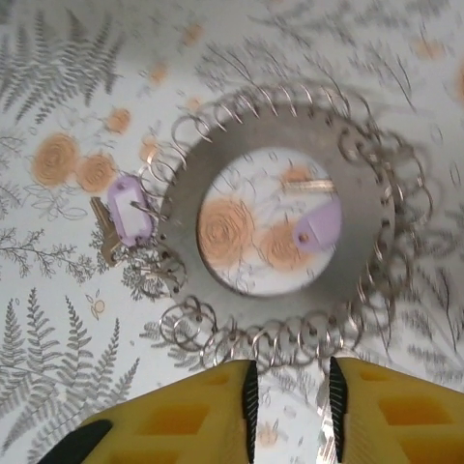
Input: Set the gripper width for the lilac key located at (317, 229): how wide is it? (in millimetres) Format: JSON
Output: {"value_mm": 29}
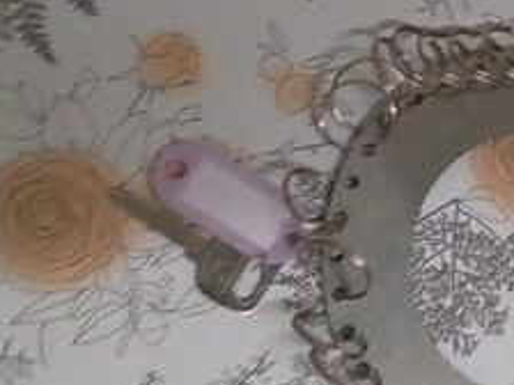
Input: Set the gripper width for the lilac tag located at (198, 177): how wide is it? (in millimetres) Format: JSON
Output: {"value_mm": 21}
